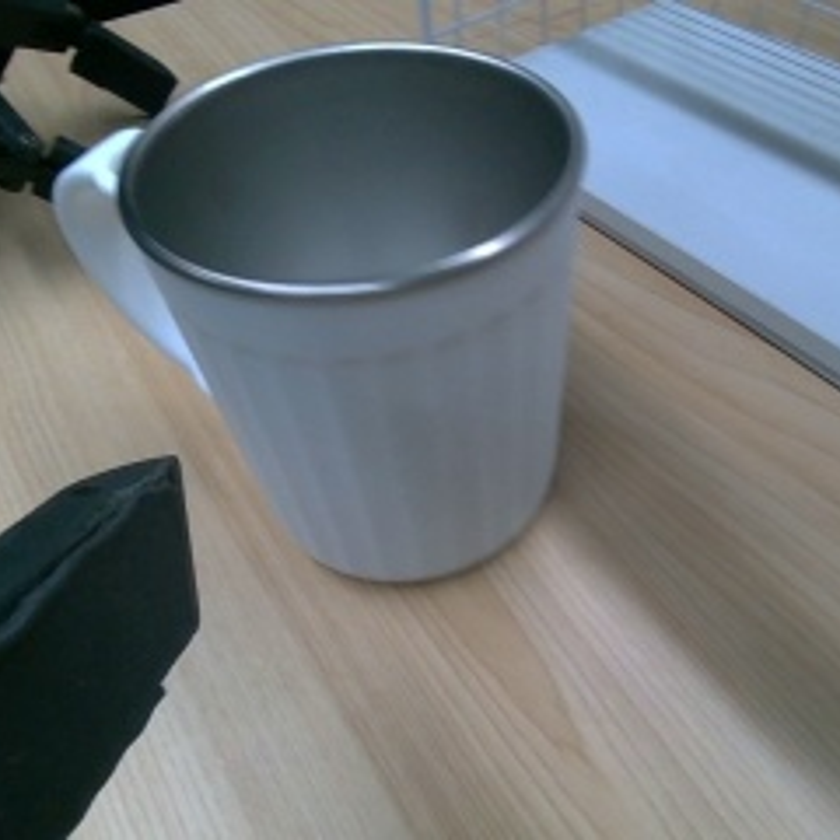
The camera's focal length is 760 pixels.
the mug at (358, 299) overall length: 0.119 m.
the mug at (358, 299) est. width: 0.074 m.
